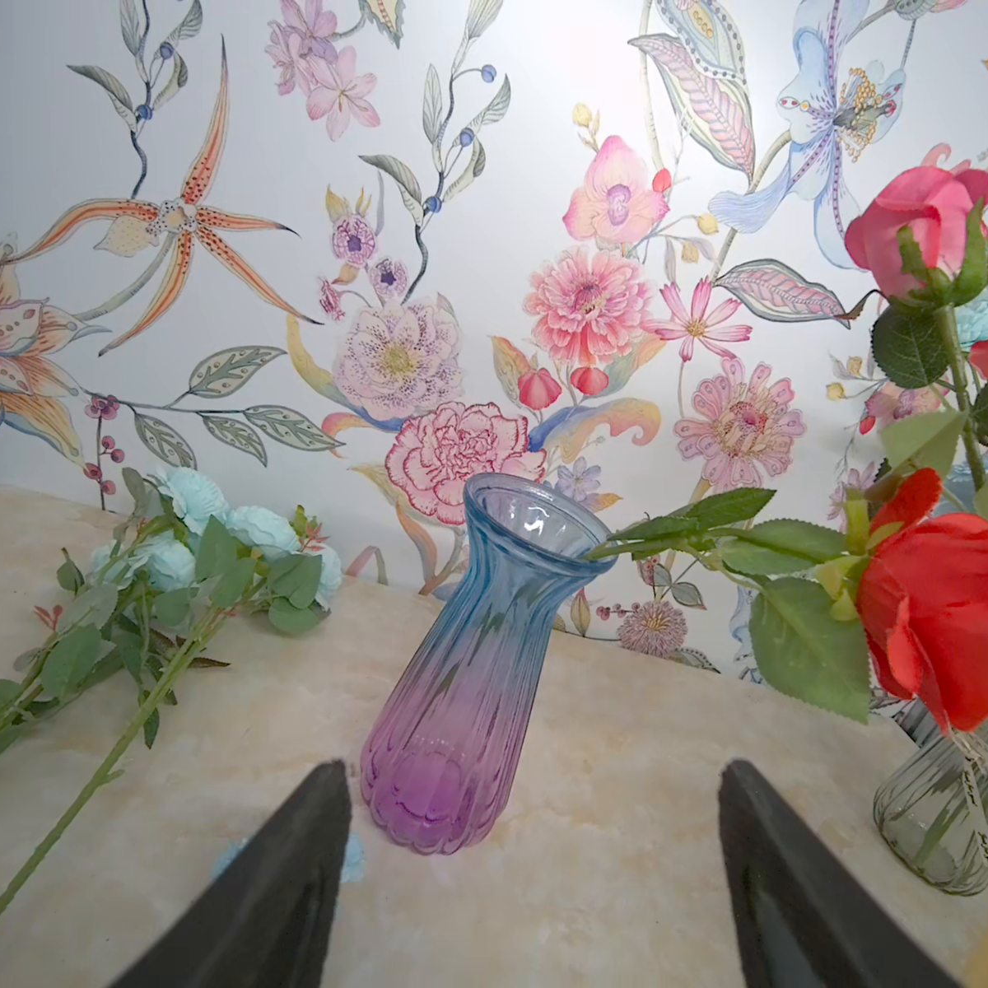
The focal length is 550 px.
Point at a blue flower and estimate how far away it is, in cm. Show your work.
Pixel: (194, 496)
Edge pixels: (169, 470), (211, 517)
Size in pixels = √((211 - 169)² + (517 - 470)²) = 63 px
True size ≈ 4.6 cm
Distance = focal length × true size / size in pixels = 550 × 4.6 / 63 = 40.2 cm
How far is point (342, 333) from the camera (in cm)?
50.7
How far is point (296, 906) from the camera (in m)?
0.08
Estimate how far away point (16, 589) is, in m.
0.41
